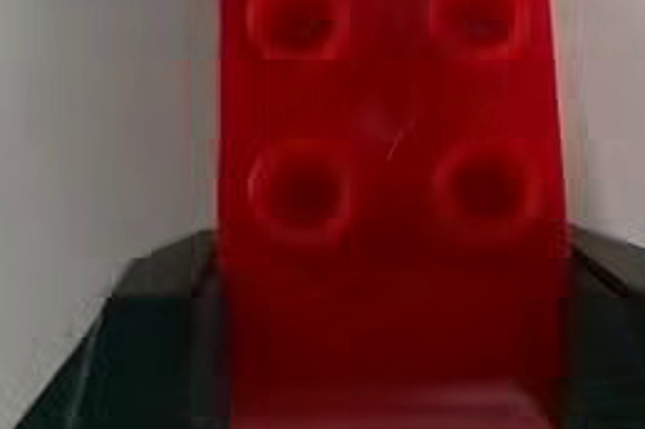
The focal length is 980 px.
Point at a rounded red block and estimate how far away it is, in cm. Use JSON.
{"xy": [390, 172], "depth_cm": 8.5}
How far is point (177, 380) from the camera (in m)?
0.068
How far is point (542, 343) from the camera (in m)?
0.083
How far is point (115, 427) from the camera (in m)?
0.067
